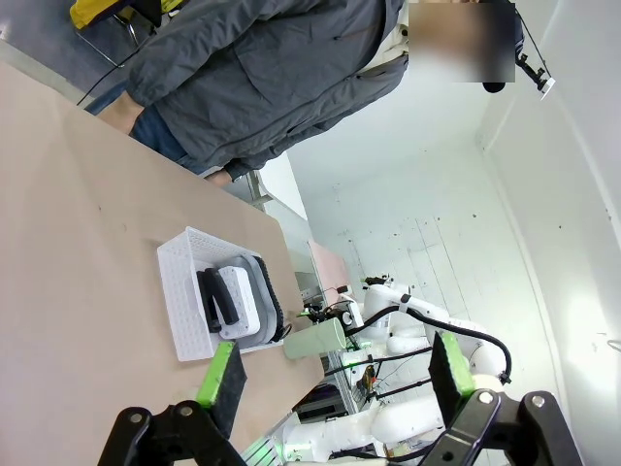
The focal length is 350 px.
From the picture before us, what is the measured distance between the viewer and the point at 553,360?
9.628 ft

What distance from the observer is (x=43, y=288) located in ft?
1.022

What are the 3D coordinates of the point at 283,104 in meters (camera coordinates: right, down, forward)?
(-0.055, -0.278, 0.694)

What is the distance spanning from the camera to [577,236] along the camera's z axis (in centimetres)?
230.5

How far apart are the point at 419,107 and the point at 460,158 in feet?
3.427

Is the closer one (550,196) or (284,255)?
(284,255)

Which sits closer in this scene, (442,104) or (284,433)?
(284,433)

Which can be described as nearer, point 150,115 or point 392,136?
point 150,115

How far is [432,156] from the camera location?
3958 mm

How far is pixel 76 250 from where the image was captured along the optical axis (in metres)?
0.381

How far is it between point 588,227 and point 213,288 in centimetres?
278.4

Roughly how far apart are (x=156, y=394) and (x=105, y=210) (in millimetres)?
276

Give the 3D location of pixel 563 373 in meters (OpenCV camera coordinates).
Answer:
(2.663, 1.422, 2.833)

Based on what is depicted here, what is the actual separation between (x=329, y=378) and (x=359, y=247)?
2113 mm

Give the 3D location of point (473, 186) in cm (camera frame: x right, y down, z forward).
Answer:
(186.8, -58.7, 370.4)

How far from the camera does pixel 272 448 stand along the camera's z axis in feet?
2.912

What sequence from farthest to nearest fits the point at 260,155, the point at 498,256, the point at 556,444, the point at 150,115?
the point at 498,256 > the point at 260,155 > the point at 150,115 > the point at 556,444

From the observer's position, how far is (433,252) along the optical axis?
3.750m

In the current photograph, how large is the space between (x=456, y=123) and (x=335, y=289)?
2273mm

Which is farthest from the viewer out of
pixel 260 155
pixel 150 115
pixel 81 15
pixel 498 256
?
pixel 498 256

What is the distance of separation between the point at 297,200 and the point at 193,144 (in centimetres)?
127.7

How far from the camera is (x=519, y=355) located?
3.110 meters

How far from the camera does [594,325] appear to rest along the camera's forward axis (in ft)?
7.300
